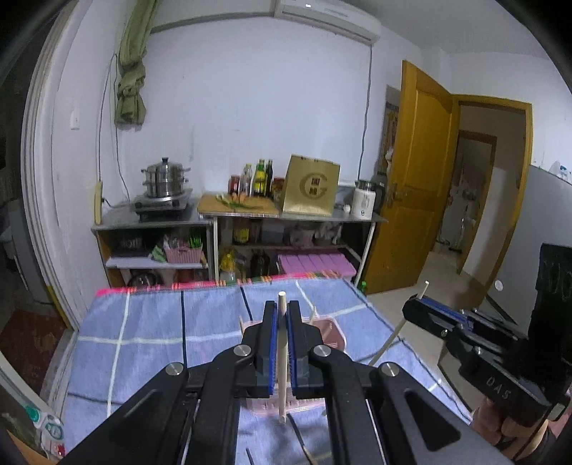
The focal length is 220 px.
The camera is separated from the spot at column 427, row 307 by 129 millimetres.
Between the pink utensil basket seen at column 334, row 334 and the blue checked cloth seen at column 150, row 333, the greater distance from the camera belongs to the blue checked cloth.
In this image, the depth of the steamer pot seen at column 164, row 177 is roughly 1052 millimetres.
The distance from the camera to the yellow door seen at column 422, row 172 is 1385 millimetres.
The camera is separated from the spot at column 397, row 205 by 1443 millimetres.
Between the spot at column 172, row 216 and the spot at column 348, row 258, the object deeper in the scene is the spot at column 348, row 258.
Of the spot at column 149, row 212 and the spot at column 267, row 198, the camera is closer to the spot at column 149, row 212.
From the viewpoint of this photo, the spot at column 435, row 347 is 1255 millimetres away.
